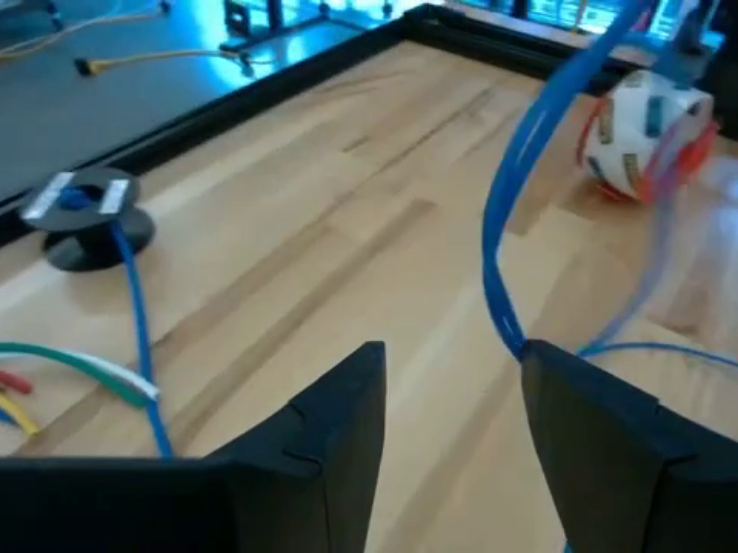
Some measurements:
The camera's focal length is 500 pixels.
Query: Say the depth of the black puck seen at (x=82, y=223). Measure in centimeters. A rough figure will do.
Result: about 30 centimeters
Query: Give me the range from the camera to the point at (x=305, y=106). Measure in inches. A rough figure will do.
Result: about 19 inches
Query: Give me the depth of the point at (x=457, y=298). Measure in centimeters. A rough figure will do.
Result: about 31 centimeters
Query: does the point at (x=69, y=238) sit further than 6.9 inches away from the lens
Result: yep
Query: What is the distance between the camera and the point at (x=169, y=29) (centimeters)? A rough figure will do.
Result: about 286 centimeters
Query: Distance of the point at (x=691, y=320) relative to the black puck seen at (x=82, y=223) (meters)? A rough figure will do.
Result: about 0.38 meters
